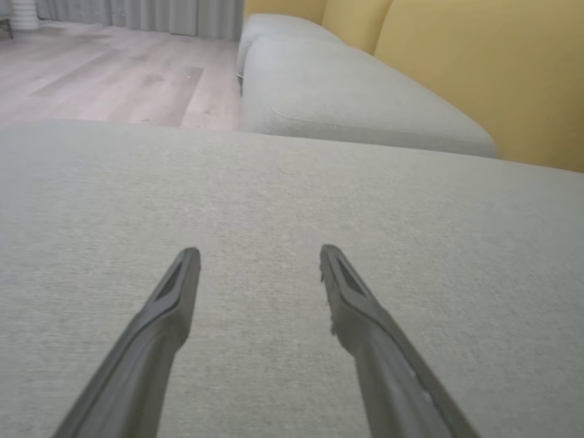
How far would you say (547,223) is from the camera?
345 millimetres

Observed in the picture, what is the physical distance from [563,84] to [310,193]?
2.276 feet

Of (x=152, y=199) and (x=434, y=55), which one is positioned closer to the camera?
(x=152, y=199)

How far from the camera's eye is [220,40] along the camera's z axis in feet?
10.848

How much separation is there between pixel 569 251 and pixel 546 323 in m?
0.118

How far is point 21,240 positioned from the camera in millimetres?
201

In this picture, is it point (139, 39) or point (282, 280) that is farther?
point (139, 39)

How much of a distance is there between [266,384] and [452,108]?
3.016 feet

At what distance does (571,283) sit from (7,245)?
0.442 meters

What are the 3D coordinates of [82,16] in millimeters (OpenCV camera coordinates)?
(-2181, -2125, 3007)

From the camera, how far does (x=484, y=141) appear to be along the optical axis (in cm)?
74.6

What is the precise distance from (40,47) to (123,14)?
1396 millimetres

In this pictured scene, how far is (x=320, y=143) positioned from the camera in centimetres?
43.2

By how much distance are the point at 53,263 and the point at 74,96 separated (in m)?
1.610

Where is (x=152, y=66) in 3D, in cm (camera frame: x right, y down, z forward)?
(-94.9, -103.7, 203.5)

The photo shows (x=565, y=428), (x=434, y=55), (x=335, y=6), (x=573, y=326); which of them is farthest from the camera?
(x=335, y=6)

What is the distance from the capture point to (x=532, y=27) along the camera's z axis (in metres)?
0.754

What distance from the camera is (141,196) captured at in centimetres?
26.1

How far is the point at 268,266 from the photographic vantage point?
222mm

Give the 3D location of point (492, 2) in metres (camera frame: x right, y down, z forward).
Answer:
(0.546, -0.592, 0.892)

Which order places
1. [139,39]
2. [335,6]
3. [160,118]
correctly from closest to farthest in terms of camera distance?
1. [160,118]
2. [335,6]
3. [139,39]

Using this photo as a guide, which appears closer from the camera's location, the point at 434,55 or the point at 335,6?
the point at 434,55

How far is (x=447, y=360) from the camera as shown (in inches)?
7.68
